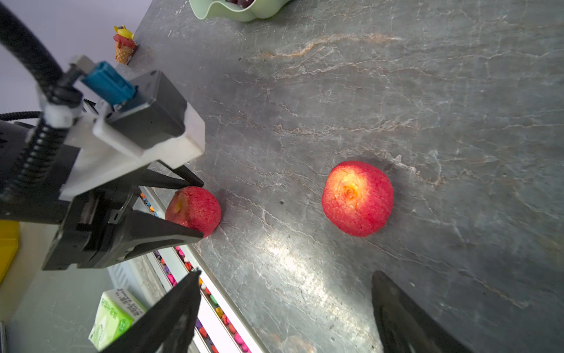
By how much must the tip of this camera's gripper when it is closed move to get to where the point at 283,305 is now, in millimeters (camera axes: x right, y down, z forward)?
(0, 67, 88)

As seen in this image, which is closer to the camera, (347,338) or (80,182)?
(80,182)

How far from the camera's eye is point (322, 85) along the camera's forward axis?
21.8cm

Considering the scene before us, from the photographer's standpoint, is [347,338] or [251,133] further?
[251,133]

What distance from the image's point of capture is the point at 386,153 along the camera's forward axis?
17.4cm

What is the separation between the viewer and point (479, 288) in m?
0.13

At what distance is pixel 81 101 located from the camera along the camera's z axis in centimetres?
9.1

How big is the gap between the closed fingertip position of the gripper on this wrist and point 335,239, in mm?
94

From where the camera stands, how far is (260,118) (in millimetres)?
247

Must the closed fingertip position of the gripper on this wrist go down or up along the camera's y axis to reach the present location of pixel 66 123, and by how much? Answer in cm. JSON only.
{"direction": "up", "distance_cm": 7.0}

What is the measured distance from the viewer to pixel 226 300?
211 mm

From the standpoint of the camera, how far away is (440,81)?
16.8 cm

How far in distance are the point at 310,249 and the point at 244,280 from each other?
0.08 metres

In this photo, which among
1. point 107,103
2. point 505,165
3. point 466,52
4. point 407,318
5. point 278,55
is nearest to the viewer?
point 407,318

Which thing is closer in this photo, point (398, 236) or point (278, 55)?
point (398, 236)

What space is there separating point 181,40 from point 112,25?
29.7 centimetres

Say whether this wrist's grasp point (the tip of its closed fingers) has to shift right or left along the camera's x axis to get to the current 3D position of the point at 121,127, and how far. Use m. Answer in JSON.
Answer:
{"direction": "left", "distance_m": 0.087}

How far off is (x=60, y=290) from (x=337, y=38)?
591 mm

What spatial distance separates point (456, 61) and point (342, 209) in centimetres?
15.7

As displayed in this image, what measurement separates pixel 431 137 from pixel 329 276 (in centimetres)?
13.8

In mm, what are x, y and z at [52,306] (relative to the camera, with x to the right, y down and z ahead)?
(-415, 228, 353)

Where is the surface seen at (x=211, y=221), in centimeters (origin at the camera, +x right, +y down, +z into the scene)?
(-7.9, 5.3, 21.3)

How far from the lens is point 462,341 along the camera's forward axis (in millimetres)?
128

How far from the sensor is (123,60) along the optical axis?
0.46m

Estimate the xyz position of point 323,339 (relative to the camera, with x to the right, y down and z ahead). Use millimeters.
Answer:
(32, 131, 162)

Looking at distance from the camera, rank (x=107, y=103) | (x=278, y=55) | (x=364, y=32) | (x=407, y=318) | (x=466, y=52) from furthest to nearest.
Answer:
(x=278, y=55)
(x=364, y=32)
(x=466, y=52)
(x=107, y=103)
(x=407, y=318)

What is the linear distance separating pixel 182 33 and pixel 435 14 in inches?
16.10
